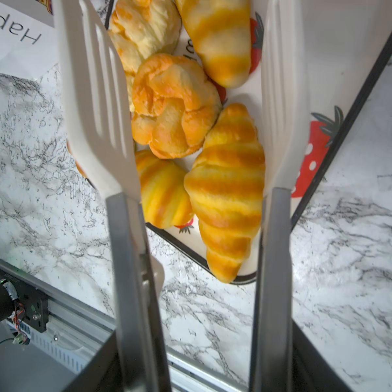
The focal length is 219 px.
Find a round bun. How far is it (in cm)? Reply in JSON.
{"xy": [173, 105], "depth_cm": 18.3}
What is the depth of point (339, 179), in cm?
18.6
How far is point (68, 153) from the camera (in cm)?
31.6
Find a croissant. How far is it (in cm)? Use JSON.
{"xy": [229, 179], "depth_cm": 17.2}
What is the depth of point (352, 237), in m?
0.188
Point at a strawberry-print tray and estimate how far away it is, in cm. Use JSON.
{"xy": [330, 51], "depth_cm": 17.4}
